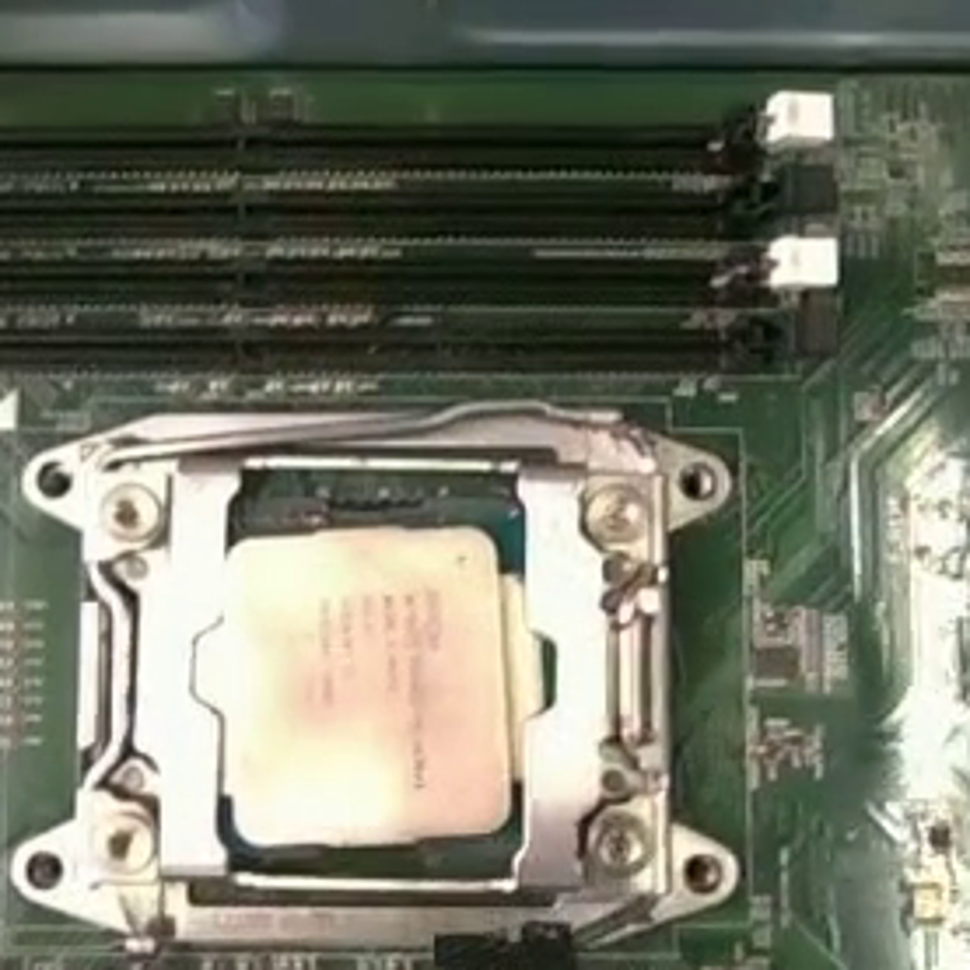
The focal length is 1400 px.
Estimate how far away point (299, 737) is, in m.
0.192
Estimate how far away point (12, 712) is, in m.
0.200
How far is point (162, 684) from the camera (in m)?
0.194
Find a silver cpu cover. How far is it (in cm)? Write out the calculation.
Pixel: (330, 695)
Edge pixels: (82, 682), (666, 671)
Size in pixels = sqrt((666 - 82)^2 + (682 - 671)^2) = 584 px
Physical size: about 8.2 cm
Distance = focal length * physical size / size in pixels = 1400 * 8.2 / 584 = 19.7 cm
